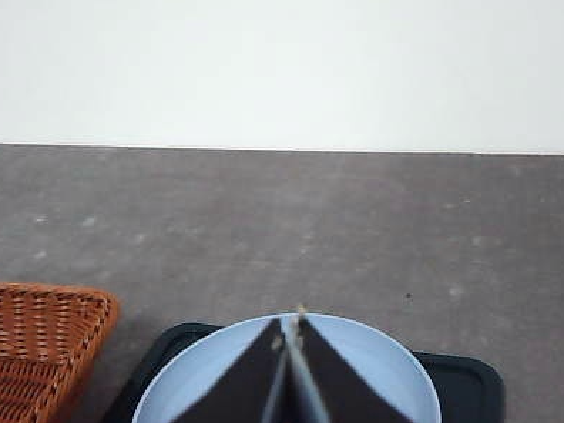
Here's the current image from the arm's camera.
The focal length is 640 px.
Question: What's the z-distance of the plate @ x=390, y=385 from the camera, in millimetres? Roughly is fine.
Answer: 440 mm

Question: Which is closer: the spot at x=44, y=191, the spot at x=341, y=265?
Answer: the spot at x=341, y=265

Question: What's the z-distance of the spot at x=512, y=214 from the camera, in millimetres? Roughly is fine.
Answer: 642 mm

